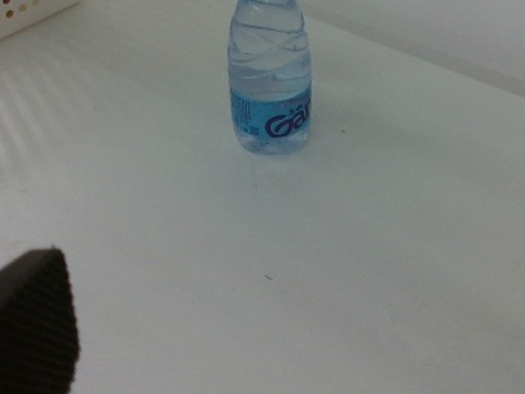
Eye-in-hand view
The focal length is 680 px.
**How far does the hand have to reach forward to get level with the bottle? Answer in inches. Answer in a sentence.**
The forward offset of the bottle from the gripper's fingertips along the gripper's pointing direction is 15.6 inches.

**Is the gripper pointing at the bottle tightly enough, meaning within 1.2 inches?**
No.

